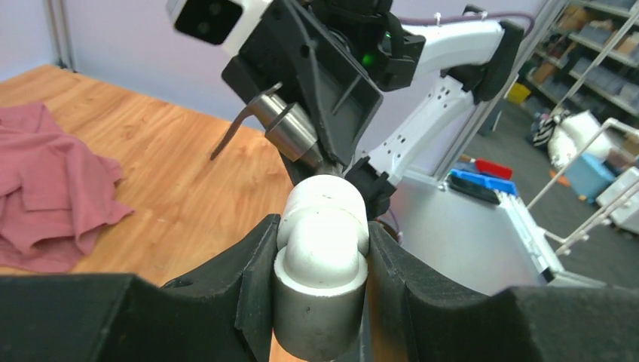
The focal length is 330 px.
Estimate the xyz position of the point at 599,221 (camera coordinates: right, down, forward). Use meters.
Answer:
(1.981, 0.267, 2.320)

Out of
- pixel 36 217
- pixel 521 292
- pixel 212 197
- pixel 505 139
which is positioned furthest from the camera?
pixel 505 139

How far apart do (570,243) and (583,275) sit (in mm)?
233

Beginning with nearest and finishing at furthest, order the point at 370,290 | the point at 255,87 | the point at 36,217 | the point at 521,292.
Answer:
1. the point at 521,292
2. the point at 370,290
3. the point at 255,87
4. the point at 36,217

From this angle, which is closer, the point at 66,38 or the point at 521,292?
the point at 521,292

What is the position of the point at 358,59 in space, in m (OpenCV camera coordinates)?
(0.032, -0.123, 0.320)

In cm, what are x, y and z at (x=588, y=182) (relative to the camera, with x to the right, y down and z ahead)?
(269.4, -2.3, 329.1)

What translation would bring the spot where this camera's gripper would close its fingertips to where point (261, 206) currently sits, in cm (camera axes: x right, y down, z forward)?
(-12.0, 2.3, 47.2)

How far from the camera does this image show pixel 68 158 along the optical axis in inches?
18.55

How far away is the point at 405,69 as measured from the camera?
338 mm

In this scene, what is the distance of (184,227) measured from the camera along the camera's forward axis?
52.9 centimetres

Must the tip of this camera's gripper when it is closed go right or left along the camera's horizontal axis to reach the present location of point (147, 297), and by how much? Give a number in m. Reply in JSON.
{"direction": "left", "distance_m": 0.022}

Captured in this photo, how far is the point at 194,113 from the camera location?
78.9 cm

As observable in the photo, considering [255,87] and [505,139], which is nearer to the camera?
[255,87]

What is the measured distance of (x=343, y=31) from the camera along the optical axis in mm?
291

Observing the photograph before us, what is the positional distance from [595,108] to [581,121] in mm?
534

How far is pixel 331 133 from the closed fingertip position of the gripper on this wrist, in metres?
0.064

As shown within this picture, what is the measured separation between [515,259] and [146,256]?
0.757 metres

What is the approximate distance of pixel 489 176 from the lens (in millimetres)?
1800

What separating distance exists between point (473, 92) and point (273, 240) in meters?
0.497

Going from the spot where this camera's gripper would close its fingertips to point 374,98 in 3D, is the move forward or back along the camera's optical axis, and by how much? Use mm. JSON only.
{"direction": "forward", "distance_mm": 82}

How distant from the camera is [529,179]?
3.222m

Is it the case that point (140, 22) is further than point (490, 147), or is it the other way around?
point (490, 147)

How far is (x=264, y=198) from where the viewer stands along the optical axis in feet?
2.093

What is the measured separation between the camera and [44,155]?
1.532 ft

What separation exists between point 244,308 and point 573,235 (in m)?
2.961

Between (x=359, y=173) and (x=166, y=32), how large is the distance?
578 millimetres
